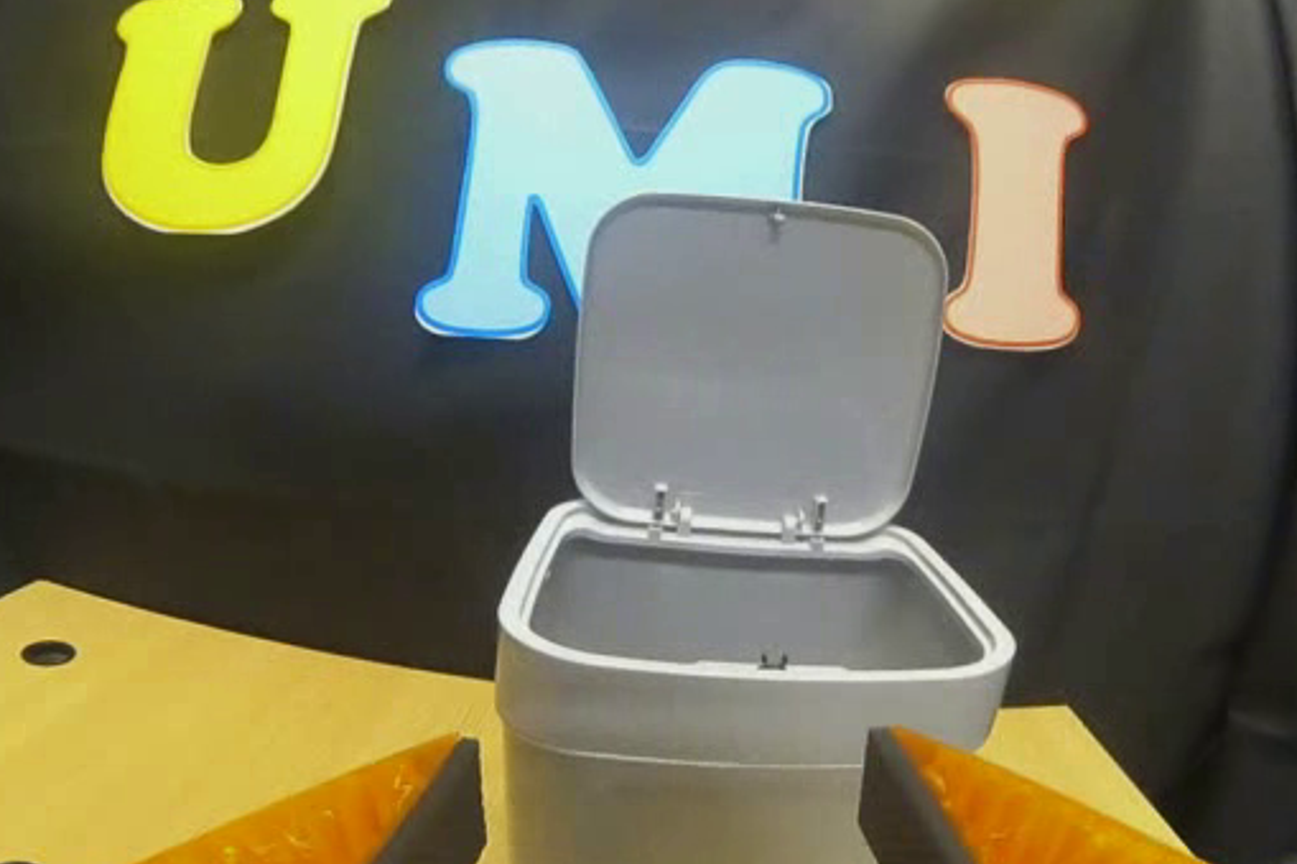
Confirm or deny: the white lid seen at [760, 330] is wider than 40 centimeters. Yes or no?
no

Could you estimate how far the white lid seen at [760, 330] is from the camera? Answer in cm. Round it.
Close to 41 centimeters.

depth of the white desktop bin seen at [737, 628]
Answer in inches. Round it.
Close to 17 inches.

